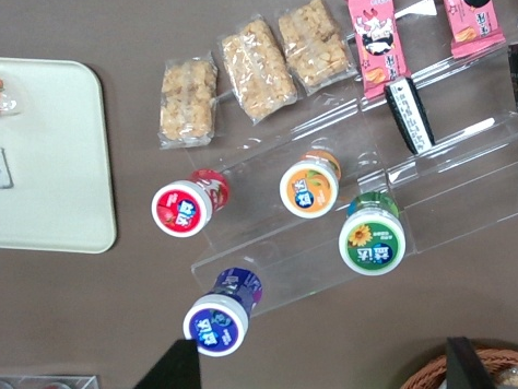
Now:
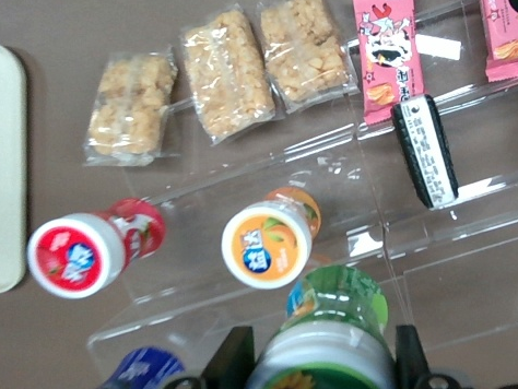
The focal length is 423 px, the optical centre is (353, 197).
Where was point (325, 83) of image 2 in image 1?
[333, 71]
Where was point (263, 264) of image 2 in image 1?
[309, 202]
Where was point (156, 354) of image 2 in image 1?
[240, 271]
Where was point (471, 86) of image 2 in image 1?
[442, 62]
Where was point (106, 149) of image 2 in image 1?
[175, 135]
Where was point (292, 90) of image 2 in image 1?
[309, 78]
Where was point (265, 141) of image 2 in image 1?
[290, 118]
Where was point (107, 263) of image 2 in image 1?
[204, 212]
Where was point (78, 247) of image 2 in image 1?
[184, 202]
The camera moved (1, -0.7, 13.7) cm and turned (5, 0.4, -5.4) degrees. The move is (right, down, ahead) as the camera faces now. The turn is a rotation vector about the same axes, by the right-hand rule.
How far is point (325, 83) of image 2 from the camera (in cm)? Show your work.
Match in image 1: (333, 71)
Lens distortion: small
With the camera's turn undone = (333, 71) rotated by (-5, -0.4, 5.4) degrees = (340, 109)
Parallax in y = 109 - 83 = 26 px
Pixels from centre = 109 - 197 = -88 px
Depth = (focal length · move down - pixels from centre · move ahead) / parallax = (423 · (-0.7) - (-88) · 13.7) / 26 = (-296.1 - (-1205.6)) / 26 = 909.5 / 26 = 35.0 cm
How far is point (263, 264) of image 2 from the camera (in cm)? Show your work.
Match in image 1: (309, 202)
Lens distortion: small
With the camera's turn undone = (309, 202) rotated by (-5, -0.4, 5.4) degrees = (304, 235)
Parallax in x = 304 - 263 = 41 px
Pixels from centre = 304 - 353 = -49 px
Depth = (focal length · move right - pixels from centre · move ahead) / parallax = (423 · 1 - (-49) · 13.7) / 41 = (423 - (-671.3)) / 41 = 1094.3 / 41 = 26.7 cm
